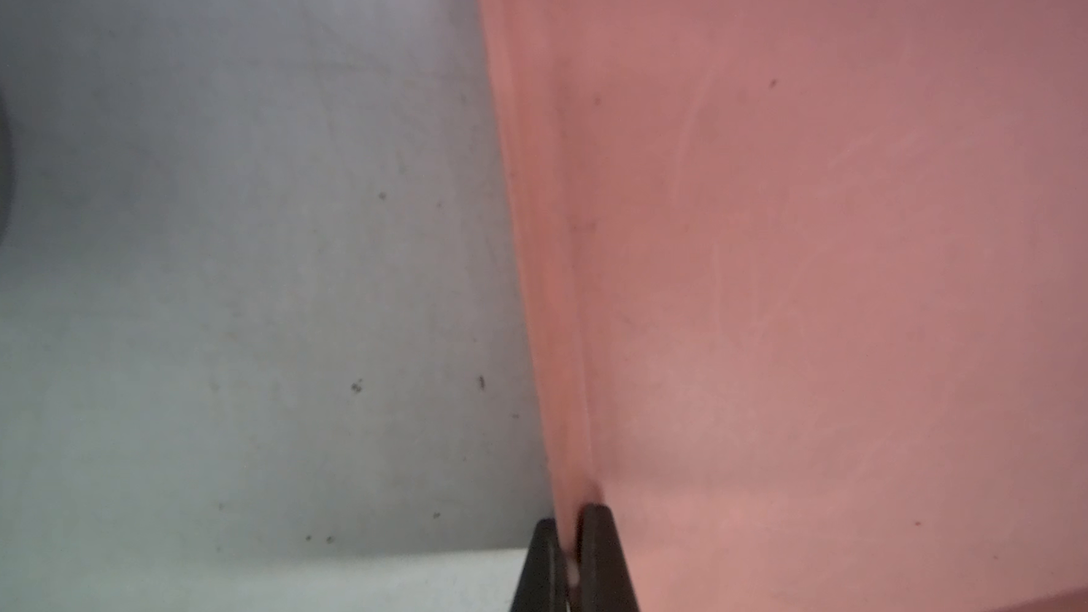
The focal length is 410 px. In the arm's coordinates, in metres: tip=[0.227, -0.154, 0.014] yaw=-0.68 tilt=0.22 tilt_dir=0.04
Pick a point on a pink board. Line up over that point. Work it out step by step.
Pink board: pixel (812, 124)
Going straight down, the gripper lands at: (542, 528)
Error right in the image ≈ 0.048 m
Error up in the image ≈ 0.081 m
Image right, in the arm's axes = (cos(yaw), sin(yaw)) = (cos(-0.68), sin(-0.68)) = (0.778, -0.629)
Image up, in the arm's axes = (-sin(yaw), cos(yaw)) = (0.629, 0.778)
Move = error right × image right + error up × image up = 0.048 × (0.778, -0.629) + 0.081 × (0.629, 0.778) = (0.088, 0.033) m
Target = tip + move = (0.227, -0.154) + (0.088, 0.033) = (0.315, -0.121) m
Length of the move = √(0.088² + 0.033²) = 0.094 m
Lined up before the move (within 0.02 m)? 0.094 ≥ 0.02, so no
